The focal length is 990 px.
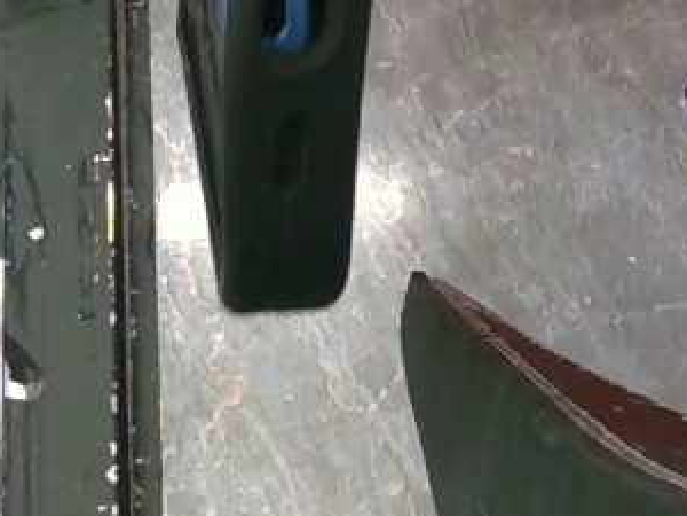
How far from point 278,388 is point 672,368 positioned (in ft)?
0.56

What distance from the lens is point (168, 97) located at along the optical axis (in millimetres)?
503

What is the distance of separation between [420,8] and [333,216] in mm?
420

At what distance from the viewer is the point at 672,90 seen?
0.47m

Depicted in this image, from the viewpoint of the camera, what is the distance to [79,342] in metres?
0.48

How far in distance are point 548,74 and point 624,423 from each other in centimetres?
39.5

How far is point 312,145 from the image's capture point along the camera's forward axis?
3.27 inches

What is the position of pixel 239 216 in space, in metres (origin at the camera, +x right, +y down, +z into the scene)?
(-0.009, -0.004, 0.087)

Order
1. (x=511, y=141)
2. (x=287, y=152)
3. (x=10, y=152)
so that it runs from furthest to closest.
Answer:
(x=10, y=152), (x=511, y=141), (x=287, y=152)

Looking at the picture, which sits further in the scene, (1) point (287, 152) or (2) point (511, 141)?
(2) point (511, 141)

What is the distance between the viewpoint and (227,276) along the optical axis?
9.2cm

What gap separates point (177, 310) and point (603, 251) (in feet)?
0.65

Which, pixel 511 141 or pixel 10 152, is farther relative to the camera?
pixel 10 152

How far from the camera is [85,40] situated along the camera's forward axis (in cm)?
51.3

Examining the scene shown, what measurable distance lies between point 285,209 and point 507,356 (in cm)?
3.8

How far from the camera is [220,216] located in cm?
8.8

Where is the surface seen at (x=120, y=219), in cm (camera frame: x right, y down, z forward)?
(-11.5, -2.0, 49.5)

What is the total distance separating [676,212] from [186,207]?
224mm

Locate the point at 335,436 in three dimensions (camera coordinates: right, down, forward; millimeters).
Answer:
(-6, 80, 459)

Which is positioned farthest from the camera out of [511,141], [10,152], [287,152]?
[10,152]

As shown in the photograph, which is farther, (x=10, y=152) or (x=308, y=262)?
(x=10, y=152)

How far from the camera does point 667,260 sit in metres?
0.45

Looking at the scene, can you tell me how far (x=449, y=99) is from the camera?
47.9 centimetres
